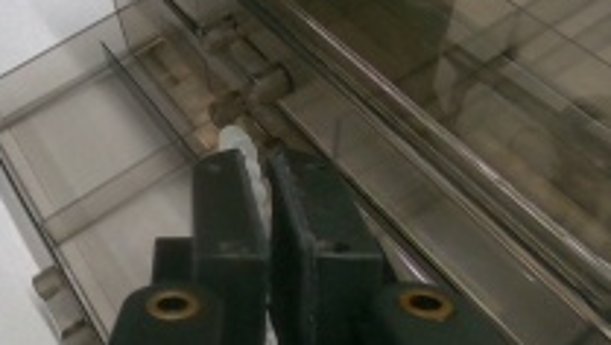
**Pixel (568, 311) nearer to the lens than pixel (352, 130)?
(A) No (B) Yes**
B

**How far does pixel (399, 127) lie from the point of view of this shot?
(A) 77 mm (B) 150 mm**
B

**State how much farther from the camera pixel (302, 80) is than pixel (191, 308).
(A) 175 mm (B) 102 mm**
B

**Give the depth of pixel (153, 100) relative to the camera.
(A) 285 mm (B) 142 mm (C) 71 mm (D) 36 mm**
A

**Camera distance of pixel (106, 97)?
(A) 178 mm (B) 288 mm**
B

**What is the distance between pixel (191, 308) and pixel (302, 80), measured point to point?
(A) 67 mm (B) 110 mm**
B

